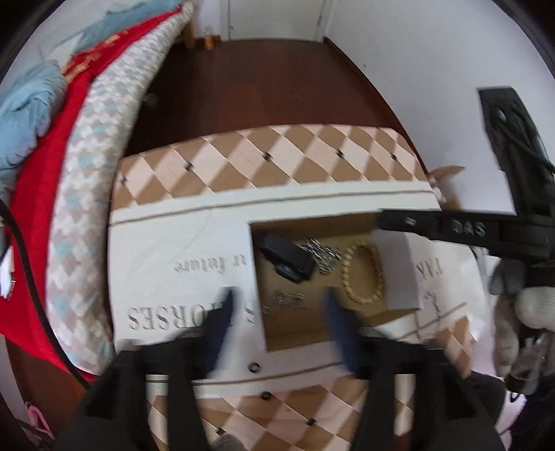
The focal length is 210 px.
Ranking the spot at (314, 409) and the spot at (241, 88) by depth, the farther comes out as the spot at (241, 88).
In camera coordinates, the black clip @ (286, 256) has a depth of 21 cm.
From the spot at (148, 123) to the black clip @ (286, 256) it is 114 cm.
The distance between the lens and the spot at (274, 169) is 30 cm.
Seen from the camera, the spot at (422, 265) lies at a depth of 28 cm.
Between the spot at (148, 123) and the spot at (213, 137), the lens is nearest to the spot at (213, 137).
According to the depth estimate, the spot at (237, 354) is 22 cm from the camera.
